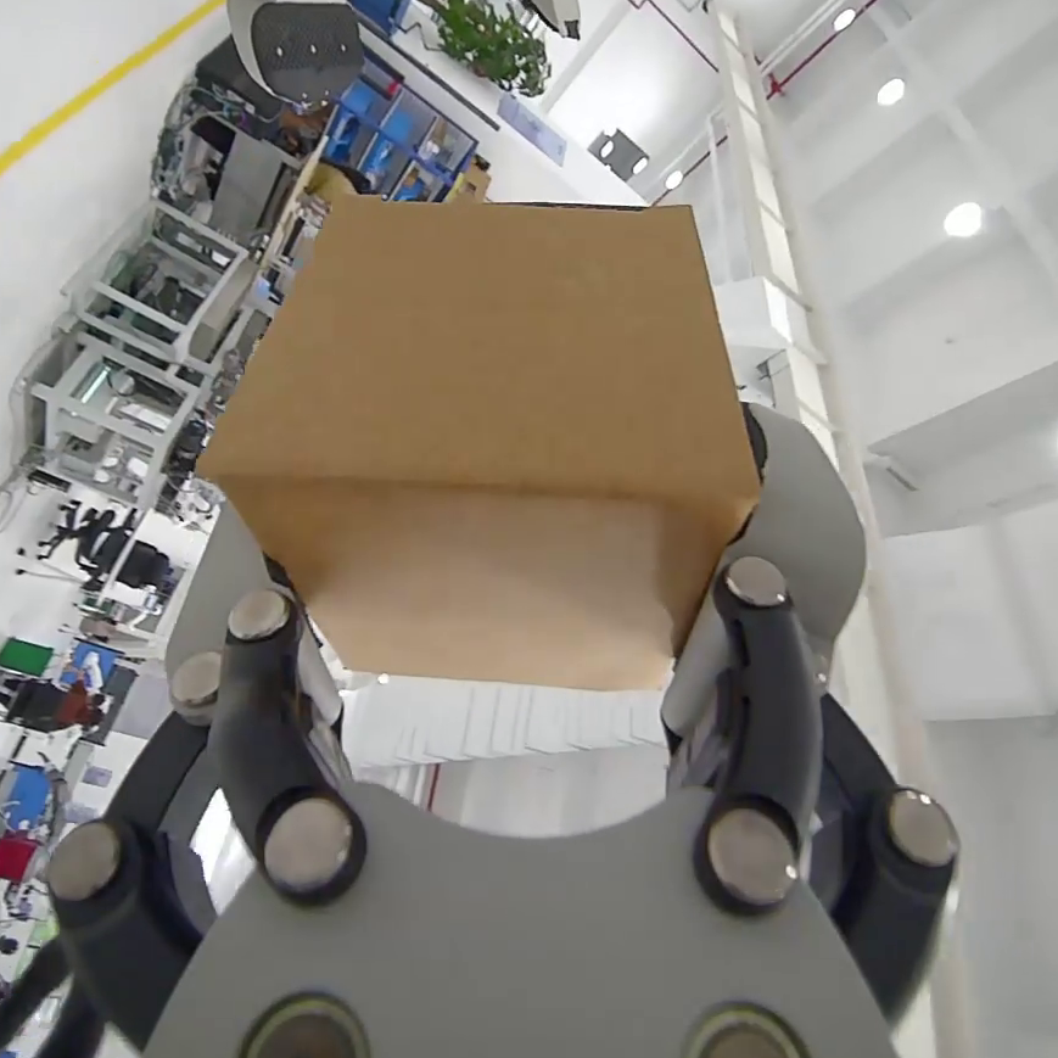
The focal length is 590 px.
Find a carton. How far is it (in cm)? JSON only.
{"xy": [481, 379], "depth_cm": 9.0}
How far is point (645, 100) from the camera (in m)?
6.820
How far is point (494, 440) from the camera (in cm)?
8.4
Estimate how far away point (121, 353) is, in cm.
343.6
